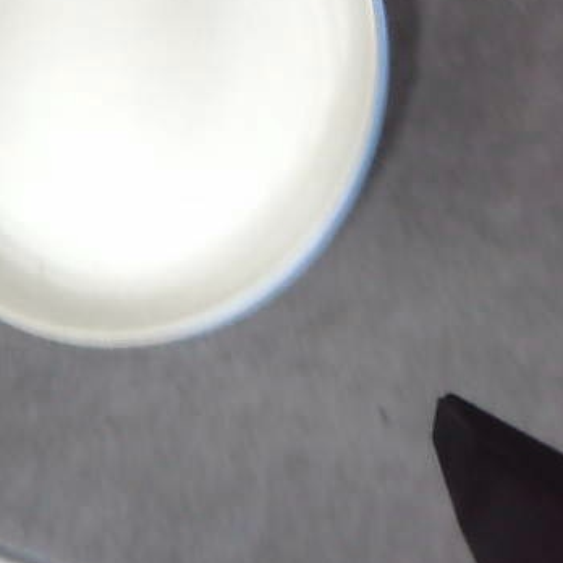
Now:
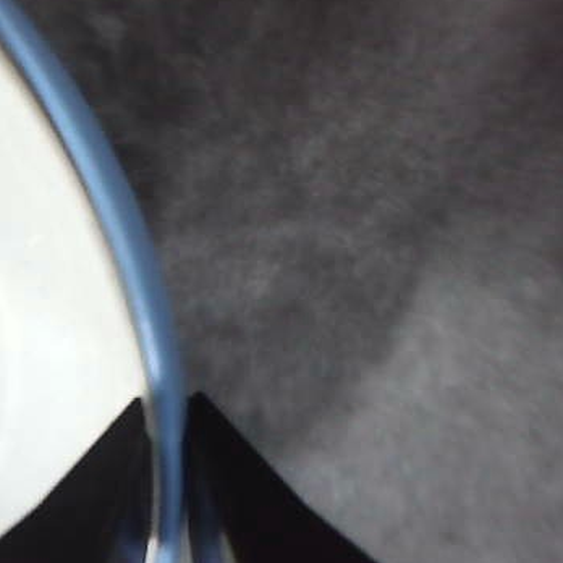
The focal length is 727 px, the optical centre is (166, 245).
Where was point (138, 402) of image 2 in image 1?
on the gripper
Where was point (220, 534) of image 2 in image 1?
on the gripper
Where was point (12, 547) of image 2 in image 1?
on the gripper
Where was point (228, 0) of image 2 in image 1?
out of view
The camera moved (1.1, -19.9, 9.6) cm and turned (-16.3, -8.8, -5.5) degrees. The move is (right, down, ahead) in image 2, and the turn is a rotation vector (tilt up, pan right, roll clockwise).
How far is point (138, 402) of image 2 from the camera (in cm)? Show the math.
Same point in image 1: it moves with the camera, so can't triangulate
Depth ≈ 11.7 cm
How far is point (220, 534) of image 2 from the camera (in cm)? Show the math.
Same point in image 1: it moves with the camera, so can't triangulate
Depth ≈ 8.7 cm
